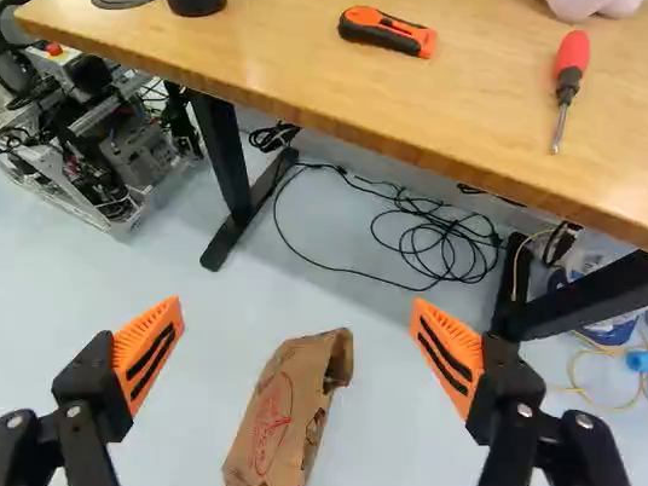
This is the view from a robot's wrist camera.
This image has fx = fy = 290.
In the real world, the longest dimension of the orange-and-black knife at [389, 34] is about 103 millimeters.
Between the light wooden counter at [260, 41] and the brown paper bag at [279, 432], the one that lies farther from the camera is the brown paper bag.
